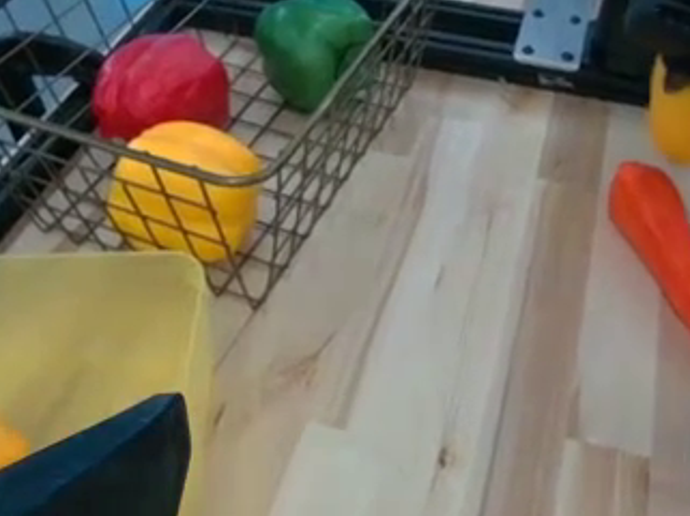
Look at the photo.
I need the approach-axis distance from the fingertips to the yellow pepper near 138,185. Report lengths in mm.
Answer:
239 millimeters
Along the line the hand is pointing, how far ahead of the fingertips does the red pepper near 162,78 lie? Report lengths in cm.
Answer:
36 centimeters
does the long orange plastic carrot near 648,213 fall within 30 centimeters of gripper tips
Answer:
No
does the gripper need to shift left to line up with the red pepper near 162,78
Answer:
Yes
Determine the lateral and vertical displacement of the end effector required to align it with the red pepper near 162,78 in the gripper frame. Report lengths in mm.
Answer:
Left: 148 millimeters, up: 43 millimeters
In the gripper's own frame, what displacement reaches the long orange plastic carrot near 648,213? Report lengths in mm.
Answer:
Right: 150 millimeters, down: 34 millimeters, forward: 318 millimeters
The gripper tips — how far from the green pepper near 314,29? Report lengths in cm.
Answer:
42 centimeters
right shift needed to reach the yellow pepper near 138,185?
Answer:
No
